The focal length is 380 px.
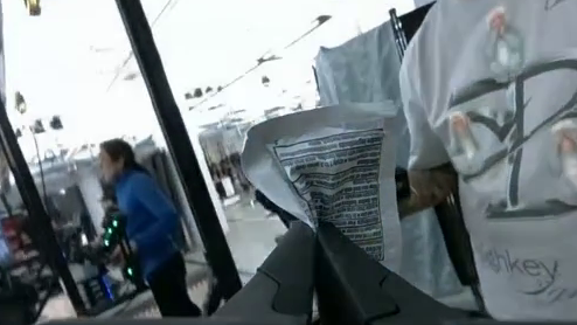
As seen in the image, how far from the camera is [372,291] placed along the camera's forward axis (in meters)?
0.066

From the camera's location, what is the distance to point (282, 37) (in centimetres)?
371.9

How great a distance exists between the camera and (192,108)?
379.4 cm

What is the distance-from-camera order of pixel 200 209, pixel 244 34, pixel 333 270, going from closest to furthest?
pixel 333 270 < pixel 200 209 < pixel 244 34

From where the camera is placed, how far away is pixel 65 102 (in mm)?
3429

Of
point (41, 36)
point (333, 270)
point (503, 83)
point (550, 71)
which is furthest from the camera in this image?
point (41, 36)

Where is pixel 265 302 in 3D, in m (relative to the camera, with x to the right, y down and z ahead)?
(-0.004, 0.023, 0.062)

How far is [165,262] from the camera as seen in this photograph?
197.0 centimetres

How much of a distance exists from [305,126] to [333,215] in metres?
0.026

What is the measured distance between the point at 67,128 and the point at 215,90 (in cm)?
140.9

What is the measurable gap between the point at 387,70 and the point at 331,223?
1631 millimetres

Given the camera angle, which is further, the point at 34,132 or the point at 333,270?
the point at 34,132

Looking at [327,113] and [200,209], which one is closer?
[327,113]

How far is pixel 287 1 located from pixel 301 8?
14.7 cm

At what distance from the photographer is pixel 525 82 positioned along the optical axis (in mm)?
395

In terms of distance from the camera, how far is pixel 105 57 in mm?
3456

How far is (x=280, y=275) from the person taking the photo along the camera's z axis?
72 millimetres

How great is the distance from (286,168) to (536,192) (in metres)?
0.410

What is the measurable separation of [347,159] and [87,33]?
3807 millimetres

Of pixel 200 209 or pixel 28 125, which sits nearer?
pixel 200 209

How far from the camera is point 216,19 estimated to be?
3.681m

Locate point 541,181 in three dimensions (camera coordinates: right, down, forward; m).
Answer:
(0.270, 0.021, 0.403)

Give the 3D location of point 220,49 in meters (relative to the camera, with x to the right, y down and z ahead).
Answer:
(-0.673, -1.105, 3.759)
